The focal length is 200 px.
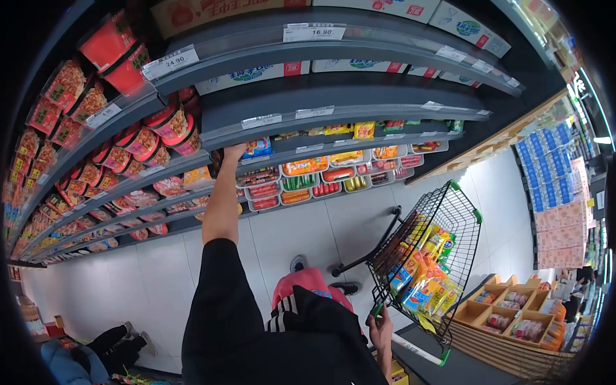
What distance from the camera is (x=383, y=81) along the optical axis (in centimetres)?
61.0

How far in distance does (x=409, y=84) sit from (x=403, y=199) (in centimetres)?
115.4

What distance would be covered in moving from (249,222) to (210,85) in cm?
112.8

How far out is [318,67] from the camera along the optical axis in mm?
524

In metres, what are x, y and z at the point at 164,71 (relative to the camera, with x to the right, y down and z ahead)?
(-0.232, -0.199, 0.221)

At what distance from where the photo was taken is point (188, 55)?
0.708 ft

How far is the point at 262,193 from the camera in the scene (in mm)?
1133

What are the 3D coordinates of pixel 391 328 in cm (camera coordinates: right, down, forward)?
(25.5, 41.2, 47.5)

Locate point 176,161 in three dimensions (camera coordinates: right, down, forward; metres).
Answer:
(-0.402, -0.099, 0.521)

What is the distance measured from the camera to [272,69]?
19.36 inches

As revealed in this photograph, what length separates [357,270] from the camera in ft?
4.57

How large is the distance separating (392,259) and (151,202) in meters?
1.14

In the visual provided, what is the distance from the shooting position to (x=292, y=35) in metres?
0.25

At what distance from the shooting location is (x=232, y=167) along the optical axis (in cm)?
50.6

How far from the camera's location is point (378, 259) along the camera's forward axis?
3.390 ft
